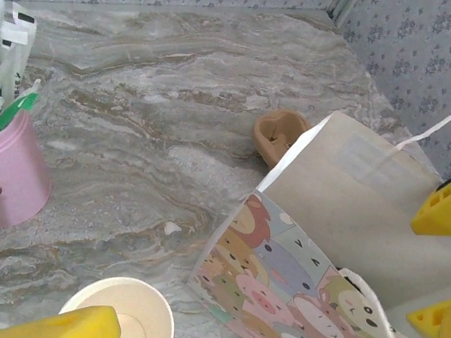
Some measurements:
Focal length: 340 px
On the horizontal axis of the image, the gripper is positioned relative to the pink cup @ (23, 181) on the right.
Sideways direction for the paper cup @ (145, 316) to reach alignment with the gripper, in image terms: right.
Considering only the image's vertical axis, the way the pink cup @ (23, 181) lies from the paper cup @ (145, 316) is up.
